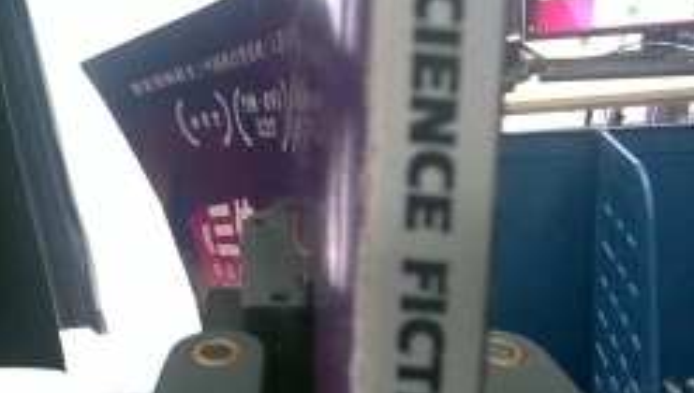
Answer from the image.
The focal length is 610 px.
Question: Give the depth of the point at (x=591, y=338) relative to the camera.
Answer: 0.331 m

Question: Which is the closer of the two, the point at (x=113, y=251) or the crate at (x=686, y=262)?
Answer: The crate at (x=686, y=262)

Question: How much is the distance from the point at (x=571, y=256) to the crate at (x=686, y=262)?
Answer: 0.051 m

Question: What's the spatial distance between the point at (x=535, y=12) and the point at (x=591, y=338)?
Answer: 1.543 m

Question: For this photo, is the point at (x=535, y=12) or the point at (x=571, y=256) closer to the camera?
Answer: The point at (x=571, y=256)

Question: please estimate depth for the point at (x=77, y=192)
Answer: 1.838 m

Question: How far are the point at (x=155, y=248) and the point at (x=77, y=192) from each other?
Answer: 0.306 m

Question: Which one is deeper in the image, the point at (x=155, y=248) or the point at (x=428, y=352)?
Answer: The point at (x=155, y=248)

